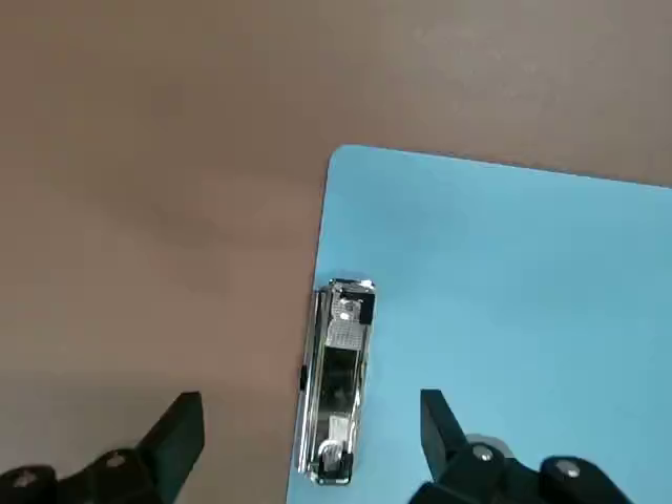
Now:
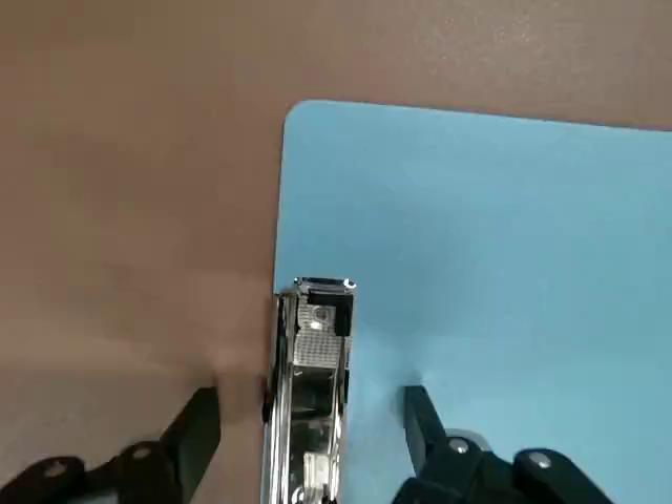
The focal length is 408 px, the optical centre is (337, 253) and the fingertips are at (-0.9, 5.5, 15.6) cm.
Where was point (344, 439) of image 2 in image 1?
[362, 408]
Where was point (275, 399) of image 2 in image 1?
[310, 372]
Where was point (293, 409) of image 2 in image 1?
[323, 381]
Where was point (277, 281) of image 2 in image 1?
[317, 282]
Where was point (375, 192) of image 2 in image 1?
[399, 218]
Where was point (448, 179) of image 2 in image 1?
[461, 210]
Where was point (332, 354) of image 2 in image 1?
[356, 339]
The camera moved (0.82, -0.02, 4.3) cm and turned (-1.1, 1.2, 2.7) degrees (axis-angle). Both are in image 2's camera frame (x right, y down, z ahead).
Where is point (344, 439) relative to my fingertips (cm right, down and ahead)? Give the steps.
Same point in image 1: (362, 408)
Lens distortion: small
With the camera's turn undone = (362, 408) rotated by (1.1, -1.2, -2.7) degrees = (360, 398)
Shift in y = 398 - 439 = -41 px
Pixels from centre = 398 - 253 = 145 px
Depth = (focal length * move down - pixels from centre * move ahead) / shift = (408 * (-0.02) - 145 * 4.3) / (-41) = (-8.16 - 623.5) / (-41) = -631.66 / (-41) = 15.4 cm
Right of the camera = (x - centre x) * depth / focal length = (344 - 337) * 15.4 / 408 = 0.3 cm
Down from the camera = (y - centre y) * depth / focal length = (439 - 253) * 15.4 / 408 = 7.0 cm
Offset = (right, down, depth) - fingertips = (0.3, 7.0, 15.4) - (-0.9, 5.5, 15.6) = (1.2, 1.5, -0.2) cm
Would the fingertips close on that exact spot? maybe
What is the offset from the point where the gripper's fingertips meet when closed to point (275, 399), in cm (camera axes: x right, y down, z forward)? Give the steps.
Same point in image 1: (310, 372)
Lens distortion: small
With the camera's turn undone = (310, 372) rotated by (1.1, -1.2, -2.7) degrees = (307, 365)
Shift in y = 365 - 399 = -34 px
Pixels from centre = 365 - 253 = 112 px
Depth = (focal length * move down - pixels from centre * move ahead) / shift = (408 * (-0.02) - 112 * 4.3) / (-34) = (-8.16 - 481.6) / (-34) = -489.76 / (-34) = 14.4 cm
Right of the camera = (x - centre x) * depth / focal length = (275 - 337) * 14.4 / 408 = -2.2 cm
Down from the camera = (y - centre y) * depth / focal length = (399 - 253) * 14.4 / 408 = 5.2 cm
Offset = (right, down, depth) - fingertips = (-2.2, 5.2, 14.4) - (-0.9, 5.5, 15.6) = (-1.3, -0.3, -1.2) cm
Would the fingertips close on that exact spot? yes
